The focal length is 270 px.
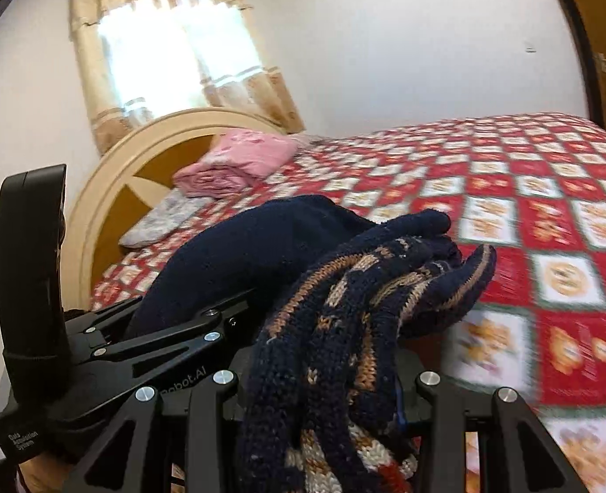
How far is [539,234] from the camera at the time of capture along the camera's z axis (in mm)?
247

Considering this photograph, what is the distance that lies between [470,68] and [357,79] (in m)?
0.90

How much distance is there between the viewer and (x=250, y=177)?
1142 millimetres

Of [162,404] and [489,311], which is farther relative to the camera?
[489,311]

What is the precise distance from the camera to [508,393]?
0.06 metres

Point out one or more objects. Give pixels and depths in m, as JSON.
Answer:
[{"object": "wooden headboard", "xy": [115, 173], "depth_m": 1.044}]

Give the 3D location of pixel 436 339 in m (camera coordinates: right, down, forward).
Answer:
(0.115, 0.081, 0.204)

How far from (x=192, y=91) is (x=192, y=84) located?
5.0 cm

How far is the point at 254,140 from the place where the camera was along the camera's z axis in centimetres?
131.3

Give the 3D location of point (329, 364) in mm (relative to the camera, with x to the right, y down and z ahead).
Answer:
(7, 35, 75)

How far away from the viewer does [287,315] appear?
0.286 feet

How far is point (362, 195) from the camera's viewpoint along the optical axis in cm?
59.5

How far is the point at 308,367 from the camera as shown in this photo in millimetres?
76

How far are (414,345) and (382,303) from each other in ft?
0.47

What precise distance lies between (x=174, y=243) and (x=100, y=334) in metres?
0.80

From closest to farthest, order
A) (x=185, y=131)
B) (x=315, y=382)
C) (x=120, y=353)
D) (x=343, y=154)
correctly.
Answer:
(x=315, y=382)
(x=120, y=353)
(x=343, y=154)
(x=185, y=131)

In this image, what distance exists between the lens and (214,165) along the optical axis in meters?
1.15

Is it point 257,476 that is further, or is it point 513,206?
point 513,206
